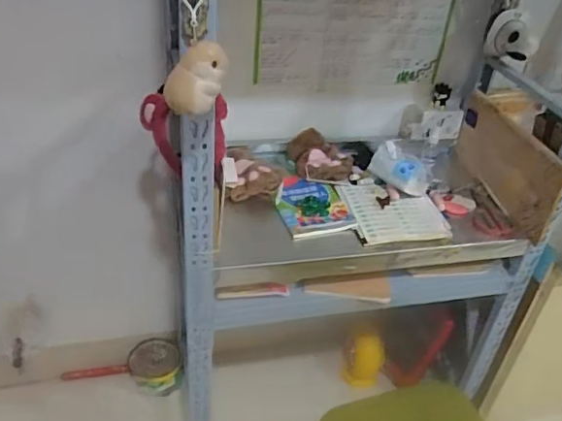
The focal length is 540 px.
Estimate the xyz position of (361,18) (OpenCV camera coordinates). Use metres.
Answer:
(0.184, -0.437, 1.222)

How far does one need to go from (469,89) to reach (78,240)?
1111 mm

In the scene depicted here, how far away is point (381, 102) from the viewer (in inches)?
52.93

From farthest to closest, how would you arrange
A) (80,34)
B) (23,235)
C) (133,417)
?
1. (133,417)
2. (23,235)
3. (80,34)

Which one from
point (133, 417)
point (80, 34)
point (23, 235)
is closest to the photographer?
point (80, 34)

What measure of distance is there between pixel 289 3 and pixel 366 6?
0.581 feet

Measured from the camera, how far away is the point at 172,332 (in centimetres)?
165.0

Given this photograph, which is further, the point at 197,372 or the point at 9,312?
the point at 9,312

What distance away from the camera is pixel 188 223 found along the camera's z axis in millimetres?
957

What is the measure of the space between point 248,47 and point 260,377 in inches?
43.27

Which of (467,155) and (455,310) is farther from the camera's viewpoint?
(455,310)

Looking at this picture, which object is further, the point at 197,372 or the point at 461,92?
the point at 461,92

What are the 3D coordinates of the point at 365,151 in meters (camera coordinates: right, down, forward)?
(0.202, -0.140, 1.276)

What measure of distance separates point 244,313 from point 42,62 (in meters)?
0.70

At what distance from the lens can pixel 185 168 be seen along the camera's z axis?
2.880 ft

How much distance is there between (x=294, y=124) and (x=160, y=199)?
0.40 meters

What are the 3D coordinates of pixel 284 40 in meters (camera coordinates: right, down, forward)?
(0.010, -0.388, 1.231)

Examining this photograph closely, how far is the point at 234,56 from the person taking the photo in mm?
1182

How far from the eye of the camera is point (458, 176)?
140.2 cm

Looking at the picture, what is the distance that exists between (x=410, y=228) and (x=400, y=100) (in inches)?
14.83

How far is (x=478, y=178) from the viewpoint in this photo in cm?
129.5

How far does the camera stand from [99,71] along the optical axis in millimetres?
1215

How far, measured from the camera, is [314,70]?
1268 mm
